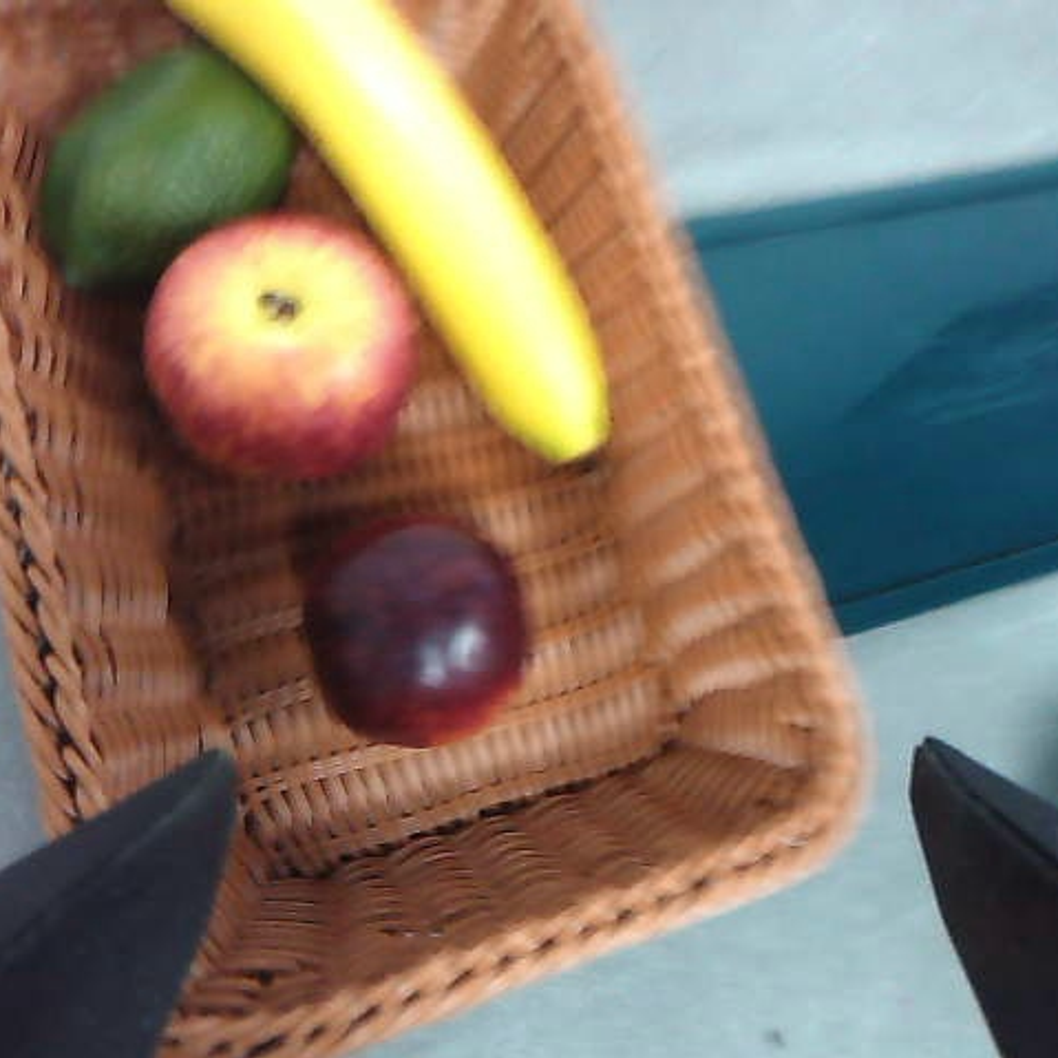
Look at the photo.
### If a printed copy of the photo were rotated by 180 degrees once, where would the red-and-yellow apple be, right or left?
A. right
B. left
A

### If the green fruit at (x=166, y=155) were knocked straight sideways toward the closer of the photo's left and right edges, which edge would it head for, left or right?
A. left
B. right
A

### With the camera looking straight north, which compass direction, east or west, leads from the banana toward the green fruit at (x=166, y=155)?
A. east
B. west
B

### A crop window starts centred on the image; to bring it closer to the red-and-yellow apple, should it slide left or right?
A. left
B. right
A

